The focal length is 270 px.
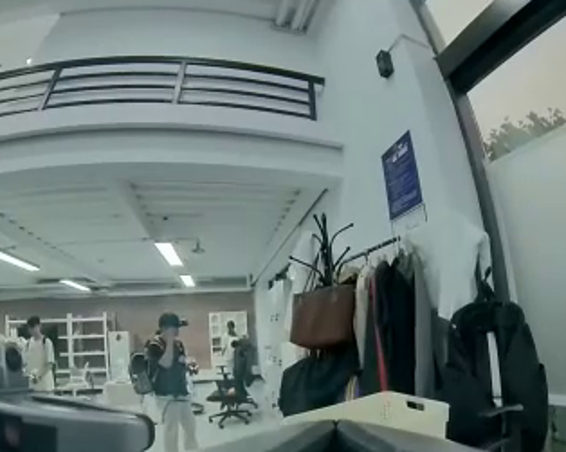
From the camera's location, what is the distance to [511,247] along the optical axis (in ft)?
3.506

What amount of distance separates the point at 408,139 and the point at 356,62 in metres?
1.158

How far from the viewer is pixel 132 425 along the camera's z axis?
126 millimetres

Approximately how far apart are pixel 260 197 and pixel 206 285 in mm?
2992

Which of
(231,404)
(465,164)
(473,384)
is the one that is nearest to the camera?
(473,384)

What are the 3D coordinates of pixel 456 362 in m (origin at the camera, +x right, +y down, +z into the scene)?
(0.513, 0.393, 0.630)

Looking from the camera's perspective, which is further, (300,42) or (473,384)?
(300,42)

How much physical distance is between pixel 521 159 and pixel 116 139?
8.392 feet

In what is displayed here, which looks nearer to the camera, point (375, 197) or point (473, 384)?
point (473, 384)

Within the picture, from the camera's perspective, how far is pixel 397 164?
5.045 ft

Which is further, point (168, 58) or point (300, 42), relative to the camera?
point (300, 42)

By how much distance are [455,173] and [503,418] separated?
46.83 inches

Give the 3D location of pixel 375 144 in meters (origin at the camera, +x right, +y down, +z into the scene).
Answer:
(0.605, -0.567, 1.791)

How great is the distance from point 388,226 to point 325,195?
3.780 feet

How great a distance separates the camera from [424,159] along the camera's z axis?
1.303 metres

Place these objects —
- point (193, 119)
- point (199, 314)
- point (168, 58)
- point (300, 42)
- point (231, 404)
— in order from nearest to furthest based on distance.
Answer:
1. point (193, 119)
2. point (168, 58)
3. point (300, 42)
4. point (231, 404)
5. point (199, 314)

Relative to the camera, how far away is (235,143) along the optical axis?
2173 mm

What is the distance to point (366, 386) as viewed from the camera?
0.962 metres

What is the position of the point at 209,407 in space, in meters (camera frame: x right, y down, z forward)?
(-1.296, 2.834, 3.766)

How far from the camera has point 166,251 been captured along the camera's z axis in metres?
3.802

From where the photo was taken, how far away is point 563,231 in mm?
810

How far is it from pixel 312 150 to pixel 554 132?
173.1 centimetres

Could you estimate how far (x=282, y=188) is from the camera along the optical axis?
3.103 meters
